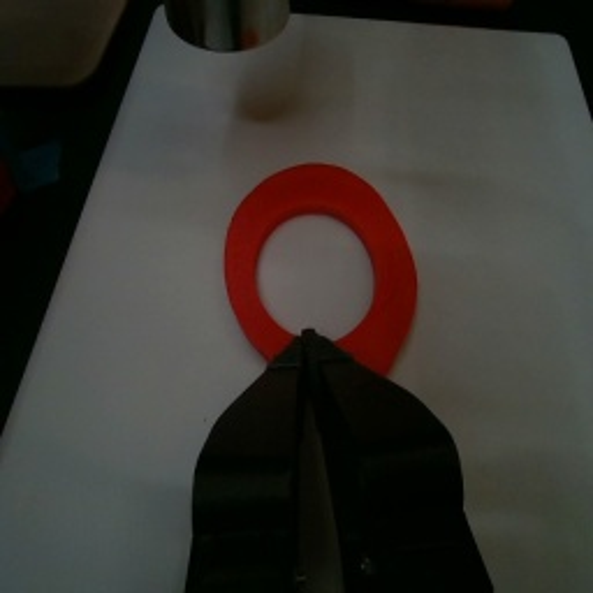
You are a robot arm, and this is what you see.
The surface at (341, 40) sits 21.5cm from the camera.
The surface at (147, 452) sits 13.0cm from the camera.
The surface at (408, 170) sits 17.9cm from the camera.
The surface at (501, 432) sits 13.4cm from the camera.
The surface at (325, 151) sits 18.3cm from the camera.
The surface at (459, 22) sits 22.8cm from the camera.
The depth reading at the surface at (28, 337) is 14.6cm.
